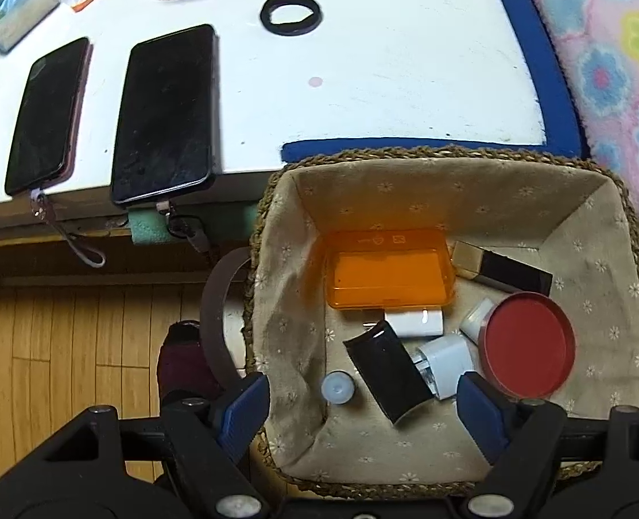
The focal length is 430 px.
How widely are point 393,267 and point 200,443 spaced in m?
0.228

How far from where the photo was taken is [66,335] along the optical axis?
0.561m

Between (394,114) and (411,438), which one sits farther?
(394,114)

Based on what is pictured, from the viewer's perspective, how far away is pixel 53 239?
0.364 m

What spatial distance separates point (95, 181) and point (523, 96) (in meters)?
0.334

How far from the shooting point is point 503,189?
0.829 ft

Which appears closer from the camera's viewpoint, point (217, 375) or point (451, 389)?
point (217, 375)

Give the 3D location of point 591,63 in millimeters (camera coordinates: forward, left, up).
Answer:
(255, -203, 156)

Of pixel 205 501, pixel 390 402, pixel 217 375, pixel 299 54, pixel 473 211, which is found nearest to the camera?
pixel 205 501

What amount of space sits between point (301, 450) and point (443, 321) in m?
0.140

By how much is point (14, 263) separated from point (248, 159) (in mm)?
561

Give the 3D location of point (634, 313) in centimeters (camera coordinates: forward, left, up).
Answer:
(20.9, -19.1, -3.1)

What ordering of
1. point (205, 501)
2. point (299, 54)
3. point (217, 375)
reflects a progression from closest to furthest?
1. point (205, 501)
2. point (217, 375)
3. point (299, 54)

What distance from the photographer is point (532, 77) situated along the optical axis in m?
0.289

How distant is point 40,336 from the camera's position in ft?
1.851

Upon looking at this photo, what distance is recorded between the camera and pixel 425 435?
26.3 centimetres

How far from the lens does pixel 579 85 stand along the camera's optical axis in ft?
0.888

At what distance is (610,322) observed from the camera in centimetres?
22.8

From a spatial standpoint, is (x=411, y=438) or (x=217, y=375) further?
(x=411, y=438)

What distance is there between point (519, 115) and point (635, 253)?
132 mm

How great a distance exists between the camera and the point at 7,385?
54.8 centimetres

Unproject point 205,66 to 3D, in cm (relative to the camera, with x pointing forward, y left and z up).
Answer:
(29.6, 8.9, 14.6)

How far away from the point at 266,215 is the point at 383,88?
0.137 meters
